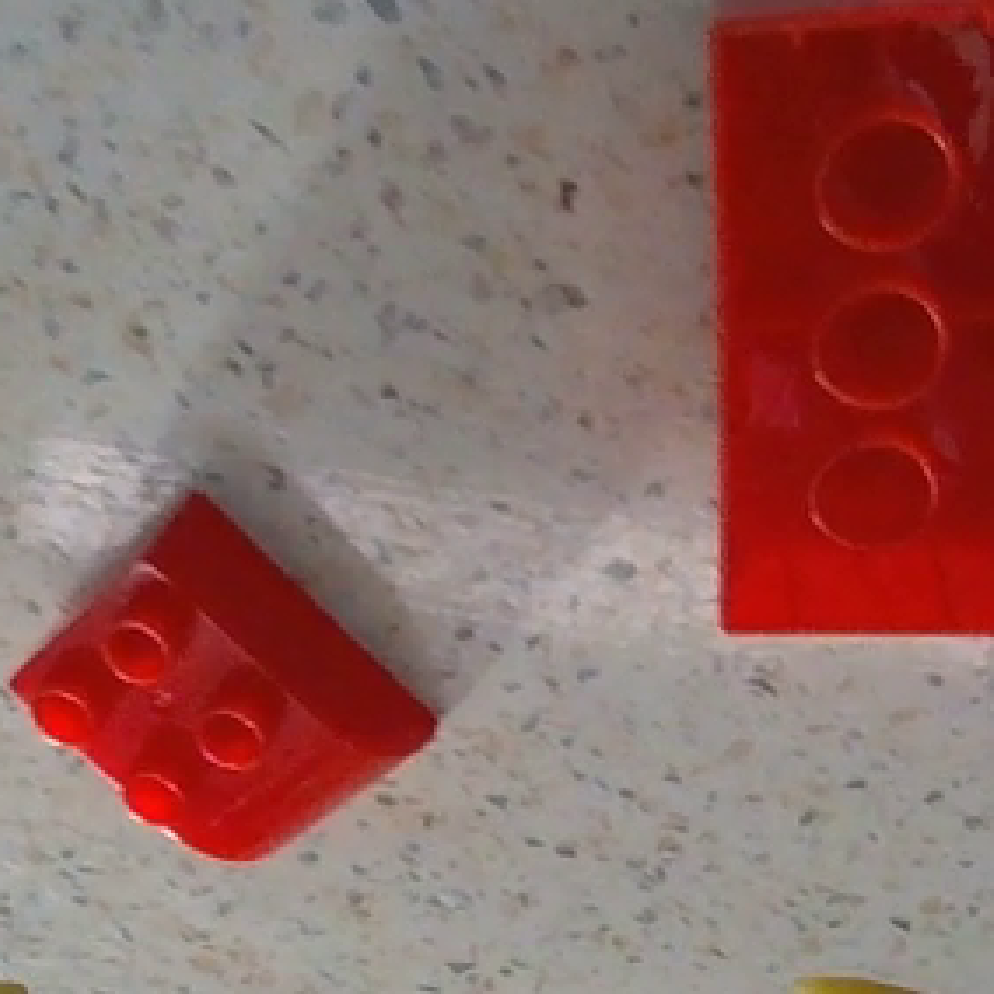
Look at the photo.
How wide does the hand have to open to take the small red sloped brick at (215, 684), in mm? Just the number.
43
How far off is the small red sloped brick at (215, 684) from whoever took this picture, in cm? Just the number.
17.3
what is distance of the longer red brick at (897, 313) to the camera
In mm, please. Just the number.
132
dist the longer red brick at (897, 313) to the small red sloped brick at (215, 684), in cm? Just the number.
9.1
